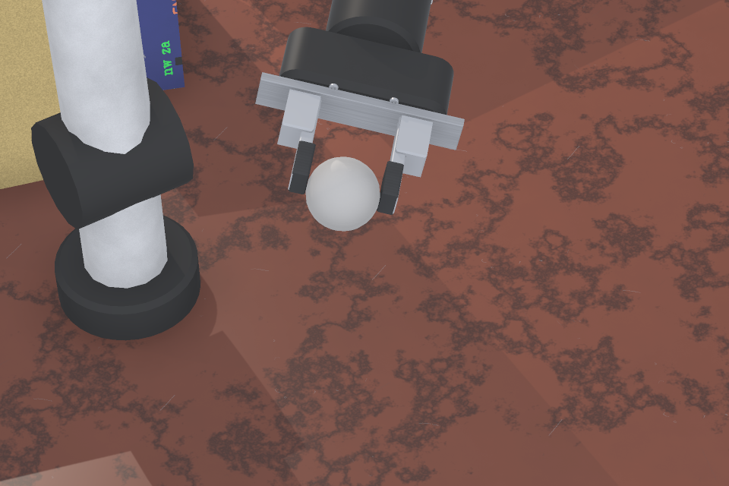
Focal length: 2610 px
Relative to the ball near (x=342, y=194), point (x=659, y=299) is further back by 1.5 feet.
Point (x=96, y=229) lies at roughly 5.8 feet from the camera.
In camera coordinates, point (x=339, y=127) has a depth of 6.5 feet.
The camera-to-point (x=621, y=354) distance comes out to 5.9 feet.
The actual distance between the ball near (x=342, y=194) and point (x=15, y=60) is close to 1.8 feet.
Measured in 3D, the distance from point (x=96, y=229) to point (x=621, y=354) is 1.2 feet.
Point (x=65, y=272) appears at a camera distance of 6.0 feet.
